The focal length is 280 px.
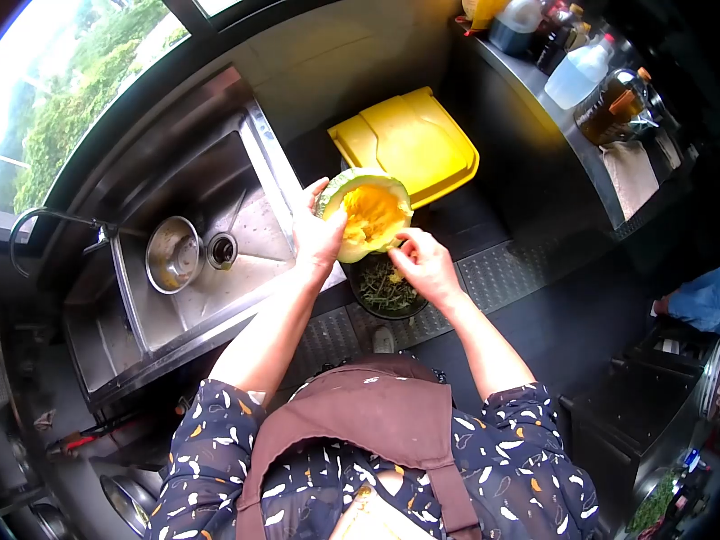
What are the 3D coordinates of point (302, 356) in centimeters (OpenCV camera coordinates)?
(-29.8, 45.2, 137.8)

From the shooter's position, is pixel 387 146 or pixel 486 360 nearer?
pixel 486 360

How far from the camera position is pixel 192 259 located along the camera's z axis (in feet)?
2.596

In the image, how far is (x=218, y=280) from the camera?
79.0 cm

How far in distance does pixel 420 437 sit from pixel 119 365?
49.32 inches

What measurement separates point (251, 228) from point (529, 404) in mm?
800

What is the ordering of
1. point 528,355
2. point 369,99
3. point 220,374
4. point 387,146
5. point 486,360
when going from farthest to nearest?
point 528,355 > point 369,99 > point 387,146 > point 486,360 > point 220,374

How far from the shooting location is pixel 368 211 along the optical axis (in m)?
0.506

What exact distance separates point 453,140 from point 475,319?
65.8 centimetres

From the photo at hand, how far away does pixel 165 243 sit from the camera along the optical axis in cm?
75.6

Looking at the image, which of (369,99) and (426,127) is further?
(369,99)

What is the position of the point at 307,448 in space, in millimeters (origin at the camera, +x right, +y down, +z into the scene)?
(-44, 152, 197)

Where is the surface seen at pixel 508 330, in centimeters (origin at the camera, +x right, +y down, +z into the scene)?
(78.4, 30.8, 127.9)

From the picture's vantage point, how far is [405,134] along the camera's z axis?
779 millimetres

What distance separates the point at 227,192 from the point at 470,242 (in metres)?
1.118

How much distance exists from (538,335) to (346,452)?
1.474 m

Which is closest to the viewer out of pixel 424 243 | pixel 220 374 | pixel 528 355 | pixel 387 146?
pixel 220 374

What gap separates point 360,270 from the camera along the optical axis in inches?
44.51

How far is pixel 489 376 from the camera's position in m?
0.326

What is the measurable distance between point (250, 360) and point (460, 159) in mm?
794

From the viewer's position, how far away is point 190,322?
29.86 inches

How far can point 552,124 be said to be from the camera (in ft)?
1.745

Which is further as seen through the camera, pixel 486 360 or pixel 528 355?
pixel 528 355
